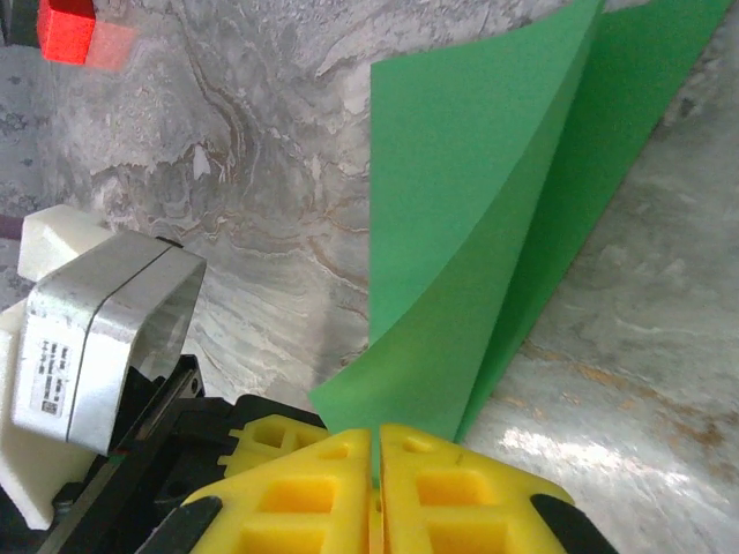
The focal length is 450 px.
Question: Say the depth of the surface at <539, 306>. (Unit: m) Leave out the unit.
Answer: 0.11

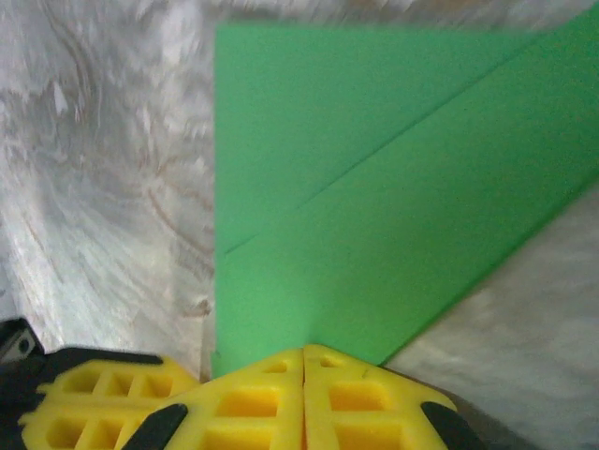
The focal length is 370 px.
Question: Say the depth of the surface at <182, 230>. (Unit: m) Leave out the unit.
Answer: 0.13

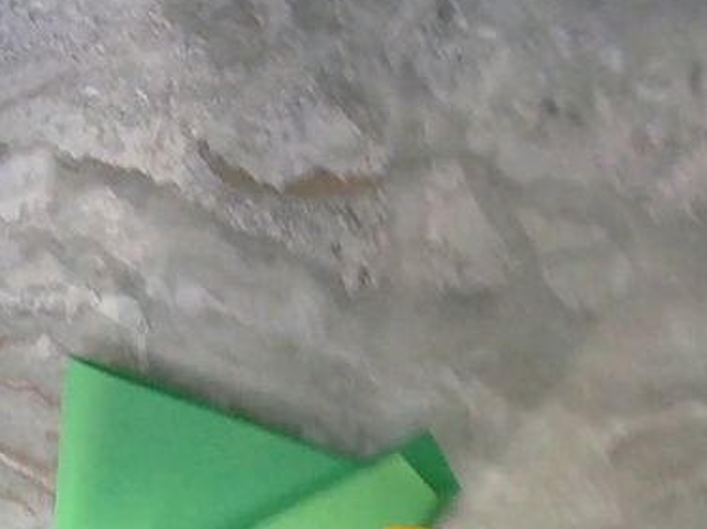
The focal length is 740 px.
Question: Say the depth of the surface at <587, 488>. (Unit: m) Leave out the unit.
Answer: 0.11

